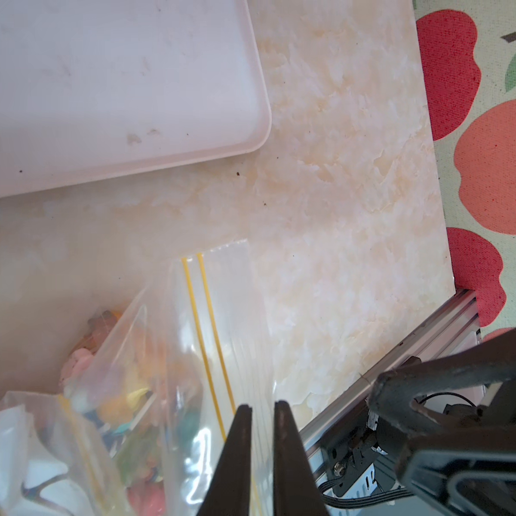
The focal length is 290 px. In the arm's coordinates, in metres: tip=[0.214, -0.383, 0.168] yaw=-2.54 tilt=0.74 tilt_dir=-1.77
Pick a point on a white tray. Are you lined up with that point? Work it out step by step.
White tray: at (28, 95)
Spot straight below the gripper: (147, 326)
Offset right in the image ≈ -0.074 m
Offset up in the image ≈ 0.145 m
Image right, in the arm's axes = (cos(yaw), sin(yaw)) = (cos(-2.54), sin(-2.54)) = (-0.824, -0.566)
Image up, in the arm's axes = (-sin(yaw), cos(yaw)) = (0.566, -0.824)
Move = offset right × image right + offset up × image up = -0.074 × (-0.824, -0.566) + 0.145 × (0.566, -0.824) = (0.143, -0.078) m
Goal = tip + move = (0.214, -0.383) + (0.143, -0.078) = (0.357, -0.461) m
Length of the move = √(0.143² + (-0.078)²) = 0.163 m
Lined up (within 0.02 m)? 0.163 ≥ 0.02, so no
